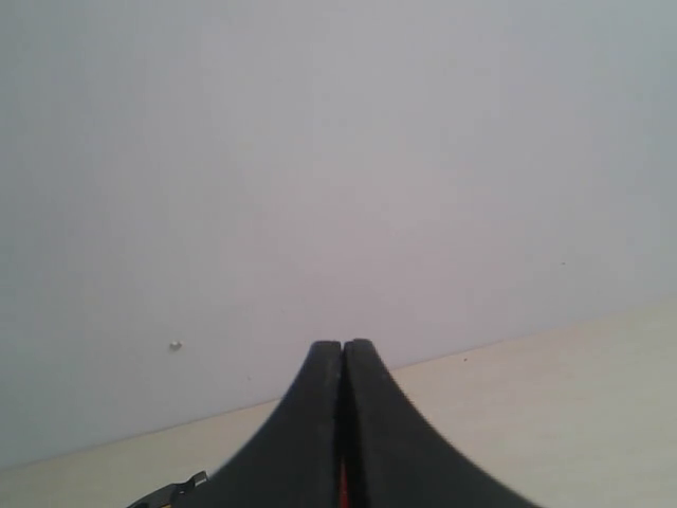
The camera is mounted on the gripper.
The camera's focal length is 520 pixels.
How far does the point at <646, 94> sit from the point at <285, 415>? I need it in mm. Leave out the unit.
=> 624
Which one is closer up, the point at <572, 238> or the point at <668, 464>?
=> point at <668, 464>
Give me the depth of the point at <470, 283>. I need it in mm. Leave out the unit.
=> 665
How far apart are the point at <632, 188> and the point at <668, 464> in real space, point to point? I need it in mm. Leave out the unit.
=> 319
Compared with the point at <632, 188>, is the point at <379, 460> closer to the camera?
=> yep
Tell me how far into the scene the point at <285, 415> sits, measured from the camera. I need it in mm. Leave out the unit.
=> 84
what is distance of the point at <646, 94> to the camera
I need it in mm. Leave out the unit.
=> 572
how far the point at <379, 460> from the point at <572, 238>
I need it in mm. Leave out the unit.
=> 625
